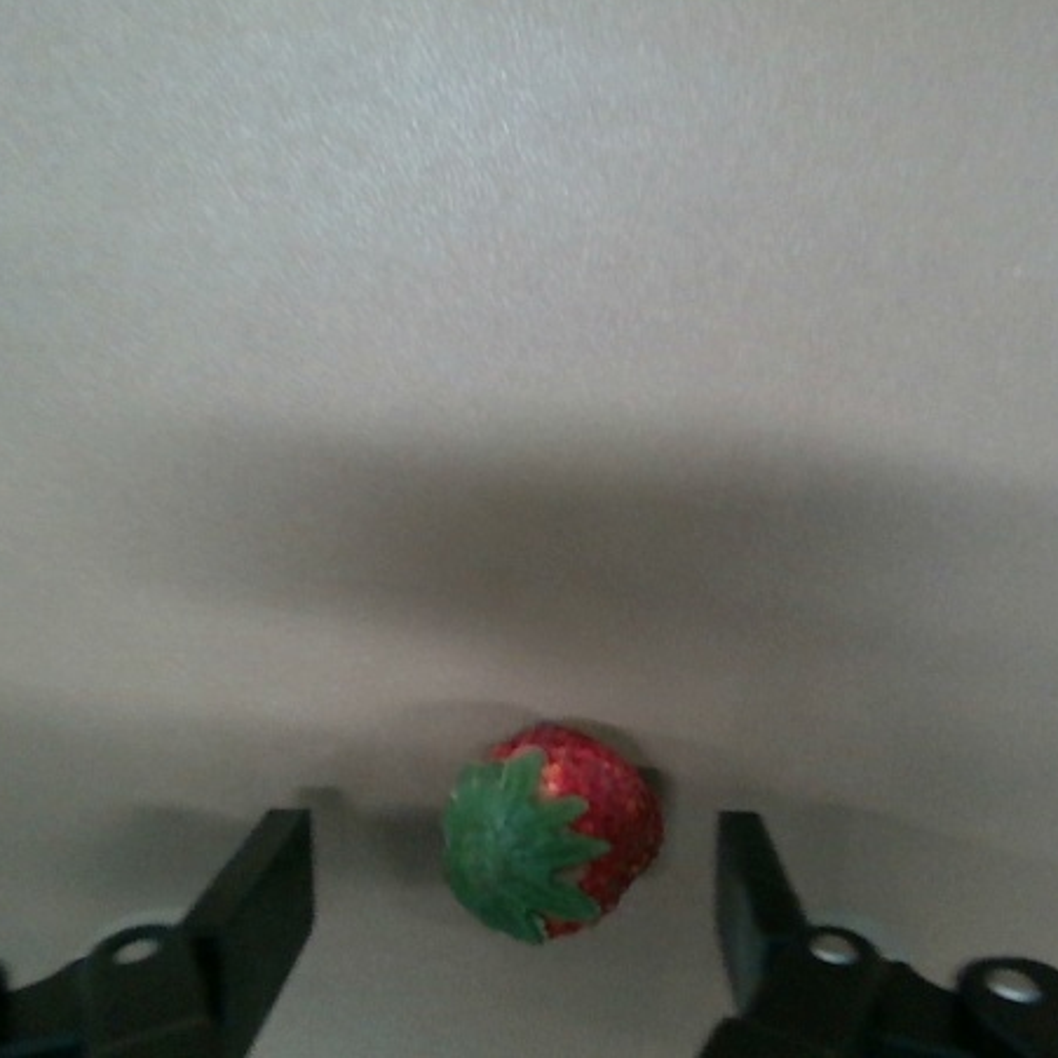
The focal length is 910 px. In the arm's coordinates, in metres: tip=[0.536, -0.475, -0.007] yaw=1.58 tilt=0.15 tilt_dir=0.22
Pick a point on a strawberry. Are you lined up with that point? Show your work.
Strawberry: pixel (550, 831)
Going straight down, the gripper lands at: (513, 849)
Offset right in the image ≈ 0.007 m
Offset up in the image ≈ 0.020 m
Image right, in the arm's axes = (cos(yaw), sin(yaw)) = (cos(1.58), sin(1.58)) = (-0.009, 1.000)
Image up, in the arm's axes = (-sin(yaw), cos(yaw)) = (-1.000, -0.009)
Move = offset right × image right + offset up × image up = 0.007 × (-0.009, 1.000) + 0.020 × (-1.000, -0.009) = (-0.020, 0.007) m
New position = tip + move = (0.536, -0.475) + (-0.020, 0.007) = (0.516, -0.468) m
Length of the move = √((-0.020)² + 0.007²) = 0.021 m
Lined up (within 0.02 m)? 0.021 ≥ 0.02, so no
